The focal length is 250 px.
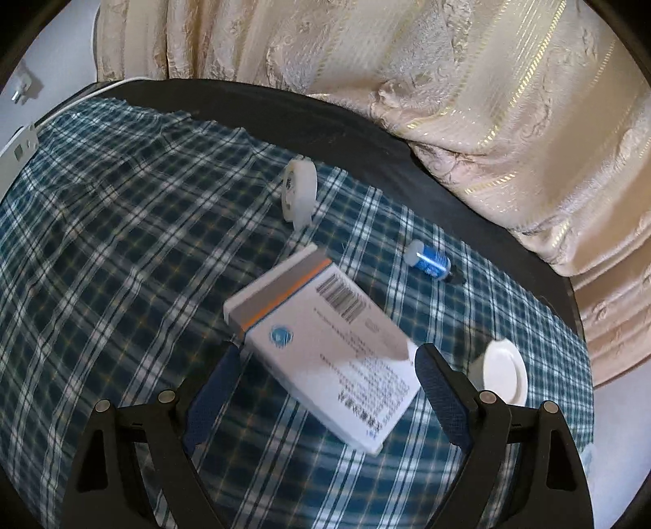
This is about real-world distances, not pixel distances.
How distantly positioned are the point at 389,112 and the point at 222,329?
302 mm

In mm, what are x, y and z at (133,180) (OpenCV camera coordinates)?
(-155, -77, 146)

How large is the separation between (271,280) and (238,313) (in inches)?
0.95

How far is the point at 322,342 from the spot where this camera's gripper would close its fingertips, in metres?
0.017

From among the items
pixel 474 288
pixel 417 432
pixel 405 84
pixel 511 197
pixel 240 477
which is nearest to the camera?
pixel 240 477

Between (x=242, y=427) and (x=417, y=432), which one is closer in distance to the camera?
(x=242, y=427)

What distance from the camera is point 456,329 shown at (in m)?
0.173

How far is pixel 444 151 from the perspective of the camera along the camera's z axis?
0.865ft

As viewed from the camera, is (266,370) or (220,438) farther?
(266,370)

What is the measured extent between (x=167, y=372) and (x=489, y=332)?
24.0cm

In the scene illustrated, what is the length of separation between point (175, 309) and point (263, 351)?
0.187 ft

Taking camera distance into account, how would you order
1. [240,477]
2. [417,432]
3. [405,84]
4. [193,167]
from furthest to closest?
[405,84] → [193,167] → [417,432] → [240,477]

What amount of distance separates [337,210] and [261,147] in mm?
99

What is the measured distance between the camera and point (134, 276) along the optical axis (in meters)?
0.116

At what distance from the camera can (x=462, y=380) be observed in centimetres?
7.8

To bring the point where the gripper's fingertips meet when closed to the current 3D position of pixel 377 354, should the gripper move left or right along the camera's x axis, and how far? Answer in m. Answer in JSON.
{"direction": "right", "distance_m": 0.026}

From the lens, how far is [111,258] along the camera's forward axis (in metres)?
0.114

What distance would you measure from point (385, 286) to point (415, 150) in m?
0.216

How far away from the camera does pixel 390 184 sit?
24.3cm

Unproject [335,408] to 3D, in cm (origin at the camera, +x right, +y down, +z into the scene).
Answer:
(0.4, 5.8, 10.0)

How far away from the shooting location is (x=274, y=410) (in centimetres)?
10.9

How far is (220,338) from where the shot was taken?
4.66 inches

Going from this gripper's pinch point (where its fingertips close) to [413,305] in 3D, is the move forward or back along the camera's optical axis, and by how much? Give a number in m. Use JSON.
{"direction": "forward", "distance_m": 0.040}

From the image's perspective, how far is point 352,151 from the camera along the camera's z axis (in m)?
0.253

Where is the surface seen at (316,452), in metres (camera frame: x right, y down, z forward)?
(-0.005, 0.088, 0.103)

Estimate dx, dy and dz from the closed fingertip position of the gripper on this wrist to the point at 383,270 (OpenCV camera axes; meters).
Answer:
(0.041, -0.039, 0.047)

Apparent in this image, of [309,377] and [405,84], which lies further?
[405,84]
